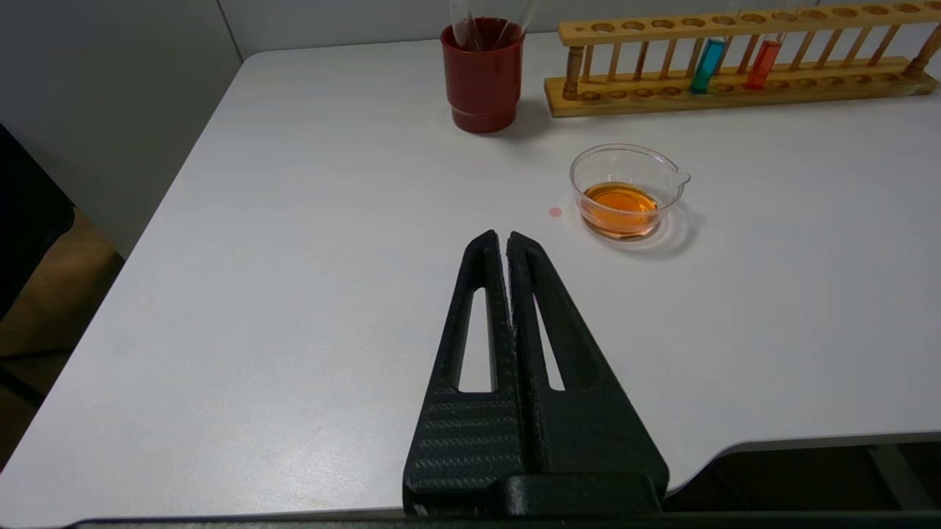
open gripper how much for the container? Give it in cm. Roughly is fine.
9 centimeters.
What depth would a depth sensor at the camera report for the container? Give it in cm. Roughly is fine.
42 centimeters.
